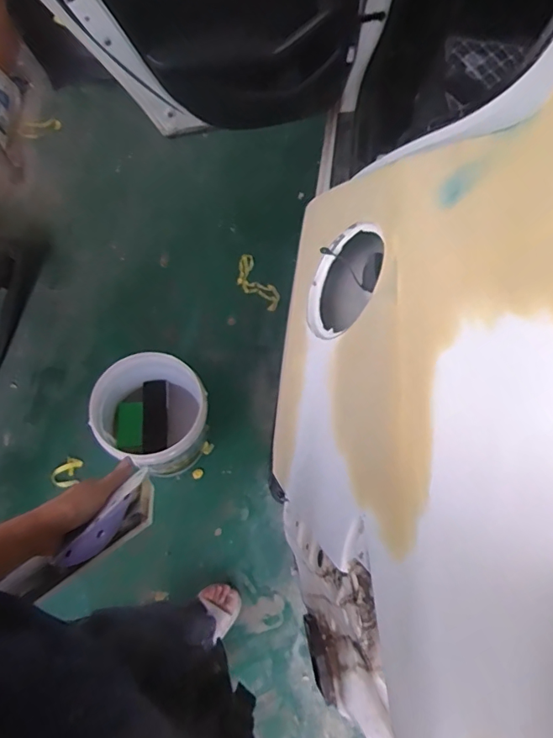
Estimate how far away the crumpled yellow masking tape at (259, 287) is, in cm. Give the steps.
Edges: (238, 260), (275, 310)
True size ≈ 22.9 cm
Apparent size = √((275 - 238)² + (310 - 260)²) = 62 px
Focal length ≈ 480 px
Distance from the camera = focal length × true size / apparent size = 480 × 22.9 / 62 = 177.3 cm
